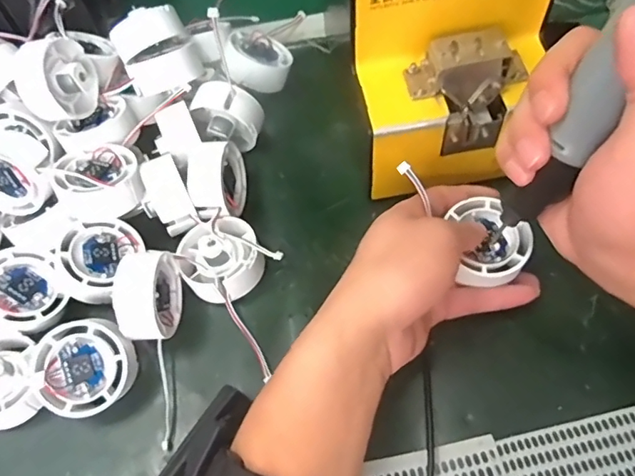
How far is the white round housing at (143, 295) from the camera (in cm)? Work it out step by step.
Edges: (146, 251), (146, 340)
Actual size ≈ 5.6 cm
Size in the image = 340 − 251 = 89 px
Focal length ≈ 520 px
Depth = focal length × actual size / size in the image = 520 × 5.6 / 89 = 32.7 cm
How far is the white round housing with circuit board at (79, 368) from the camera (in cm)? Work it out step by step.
Edges: (32, 368), (139, 368)
Actual size ≈ 6.4 cm
Size in the image = 139 − 32 = 107 px
Depth = focal length × actual size / size in the image = 520 × 6.4 / 107 = 31.1 cm
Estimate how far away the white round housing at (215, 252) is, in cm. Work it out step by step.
Edges: (200, 223), (240, 298)
Actual size ≈ 5.7 cm
Size in the image = √((240 − 200)² + (298 − 223)²) = 85 px
Depth = focal length × actual size / size in the image = 520 × 5.7 / 85 = 34.9 cm
